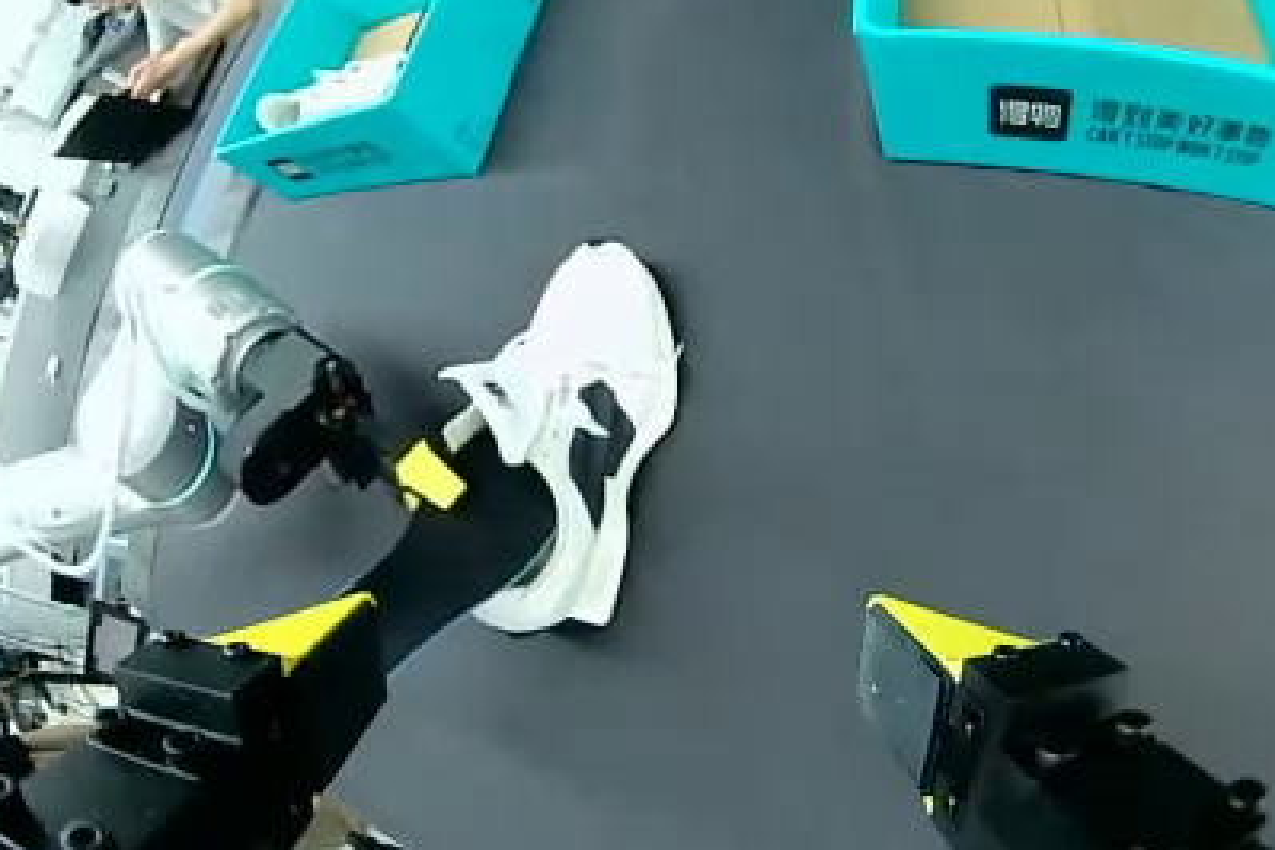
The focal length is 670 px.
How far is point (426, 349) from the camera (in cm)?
62.0
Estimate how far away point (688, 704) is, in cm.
41.9
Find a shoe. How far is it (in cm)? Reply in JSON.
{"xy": [579, 401], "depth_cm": 43.8}
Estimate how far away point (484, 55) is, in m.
0.635
